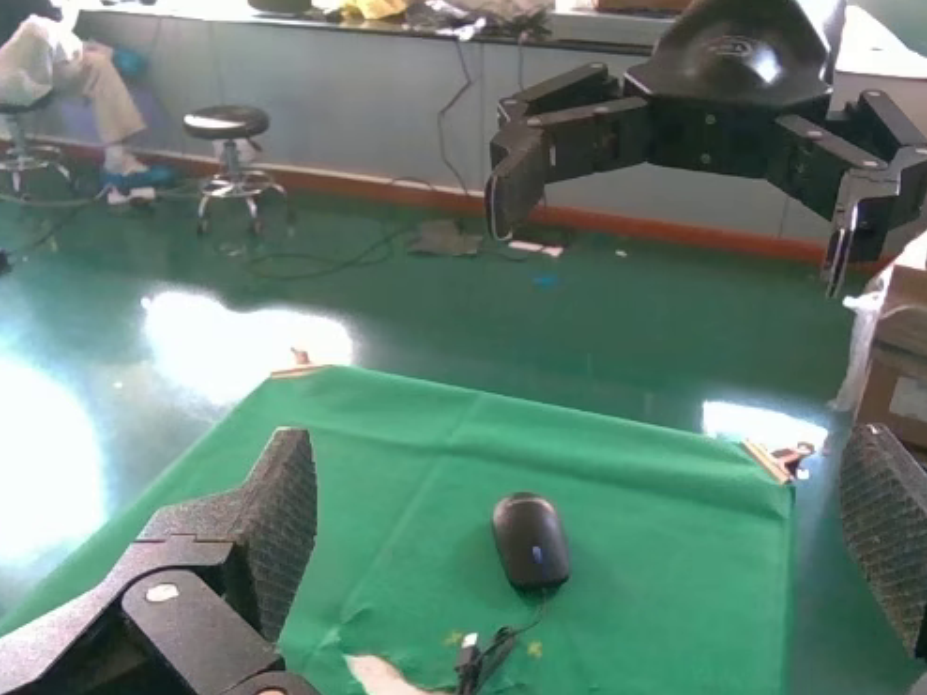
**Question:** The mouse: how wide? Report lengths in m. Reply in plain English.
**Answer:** Around 0.058 metres, I'd say.

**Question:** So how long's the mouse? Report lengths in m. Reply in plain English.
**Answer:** It comes to about 0.086 metres.

